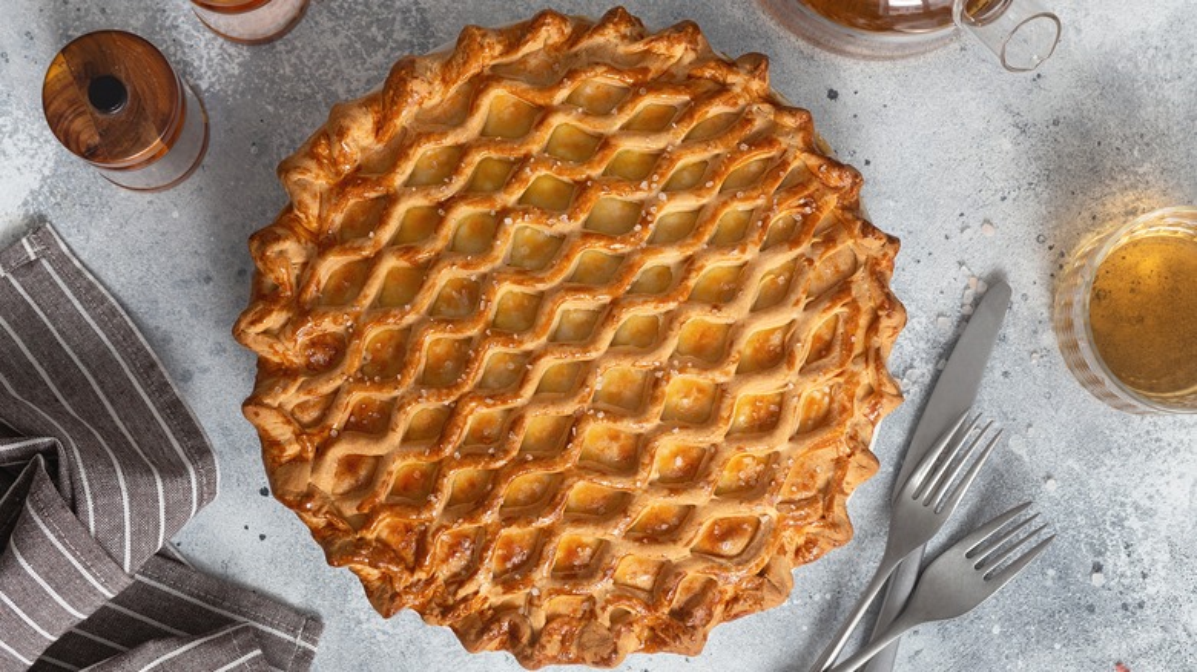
Which is farther away in this picture, the point at (992, 146) or the point at (559, 496)?
the point at (992, 146)
Has the glass container with lid at (125, 111) got more than 0.9 metres of space between it and the camera? Write 1 for yes and 0 for no.
0
If I'm looking through this camera, how far away is the point at (487, 327) in metres?
0.626 metres
